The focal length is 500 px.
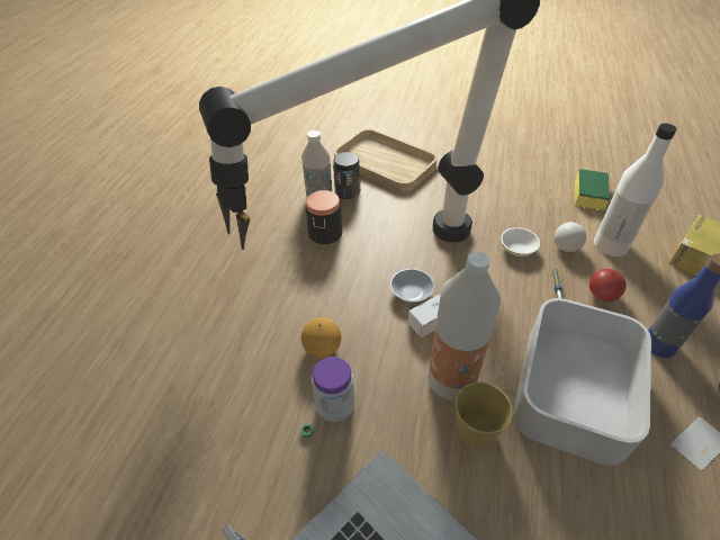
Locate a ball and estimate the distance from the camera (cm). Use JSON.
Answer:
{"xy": [570, 236], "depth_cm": 108.0}

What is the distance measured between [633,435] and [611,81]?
4.400ft

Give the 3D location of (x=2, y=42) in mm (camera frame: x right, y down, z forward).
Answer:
(-1445, -922, 2005)

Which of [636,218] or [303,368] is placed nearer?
[303,368]

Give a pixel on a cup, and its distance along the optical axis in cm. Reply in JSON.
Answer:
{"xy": [482, 413], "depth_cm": 84.9}

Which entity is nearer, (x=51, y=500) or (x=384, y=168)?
(x=51, y=500)

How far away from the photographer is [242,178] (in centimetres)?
85.0

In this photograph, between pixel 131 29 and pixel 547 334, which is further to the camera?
pixel 131 29

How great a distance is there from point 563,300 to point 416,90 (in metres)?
1.013

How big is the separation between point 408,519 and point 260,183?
0.905 meters

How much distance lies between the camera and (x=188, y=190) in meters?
1.308

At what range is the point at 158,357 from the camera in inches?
37.39

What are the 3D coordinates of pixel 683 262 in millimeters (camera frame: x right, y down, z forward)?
(699, -16, 1072)

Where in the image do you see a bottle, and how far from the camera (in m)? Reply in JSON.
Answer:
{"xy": [685, 311], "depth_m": 0.840}

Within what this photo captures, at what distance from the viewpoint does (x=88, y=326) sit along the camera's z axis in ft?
3.291

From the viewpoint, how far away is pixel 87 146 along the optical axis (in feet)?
4.795

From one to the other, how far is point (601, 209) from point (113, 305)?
1.150m

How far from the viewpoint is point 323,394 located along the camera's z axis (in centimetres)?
78.9

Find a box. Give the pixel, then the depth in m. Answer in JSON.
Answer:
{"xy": [698, 245], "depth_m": 1.044}

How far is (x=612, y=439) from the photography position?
738 millimetres

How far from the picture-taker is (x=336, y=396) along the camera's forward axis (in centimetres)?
78.8
